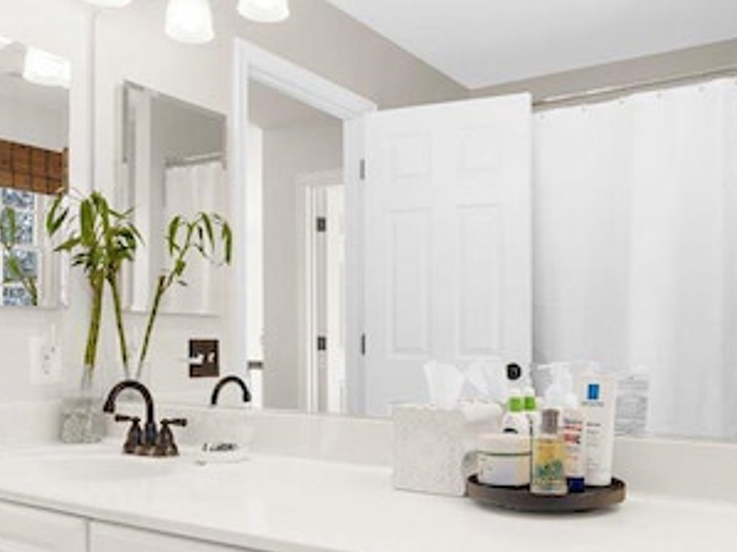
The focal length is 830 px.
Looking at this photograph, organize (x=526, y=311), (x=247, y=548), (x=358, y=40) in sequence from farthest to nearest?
(x=358, y=40)
(x=526, y=311)
(x=247, y=548)

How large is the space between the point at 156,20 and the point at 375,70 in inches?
29.8

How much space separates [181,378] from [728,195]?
4.58 ft

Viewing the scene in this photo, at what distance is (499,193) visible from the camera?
1.62m

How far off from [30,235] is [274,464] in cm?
87

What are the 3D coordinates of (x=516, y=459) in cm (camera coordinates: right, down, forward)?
(23, 29, 128)

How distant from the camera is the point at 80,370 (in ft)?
7.31

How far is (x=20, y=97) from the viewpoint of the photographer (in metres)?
2.13

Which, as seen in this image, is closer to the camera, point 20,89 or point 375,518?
point 375,518

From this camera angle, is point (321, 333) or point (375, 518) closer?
point (375, 518)

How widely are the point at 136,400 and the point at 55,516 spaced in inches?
33.6

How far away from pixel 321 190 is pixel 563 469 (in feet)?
3.07

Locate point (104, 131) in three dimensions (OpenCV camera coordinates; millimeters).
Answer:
(-691, -367, 2311)

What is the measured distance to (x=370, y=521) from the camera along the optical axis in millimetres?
1184

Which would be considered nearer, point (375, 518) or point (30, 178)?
point (375, 518)

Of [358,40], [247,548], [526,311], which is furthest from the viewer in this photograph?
[358,40]

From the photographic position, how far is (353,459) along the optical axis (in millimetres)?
1754

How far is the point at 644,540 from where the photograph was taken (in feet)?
3.44

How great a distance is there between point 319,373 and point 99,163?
35.1 inches

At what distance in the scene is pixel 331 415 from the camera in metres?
1.83

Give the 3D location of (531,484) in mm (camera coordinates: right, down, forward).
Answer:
(254, 325, 1250)

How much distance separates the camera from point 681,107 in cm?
145

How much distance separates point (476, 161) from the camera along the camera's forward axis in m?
1.66
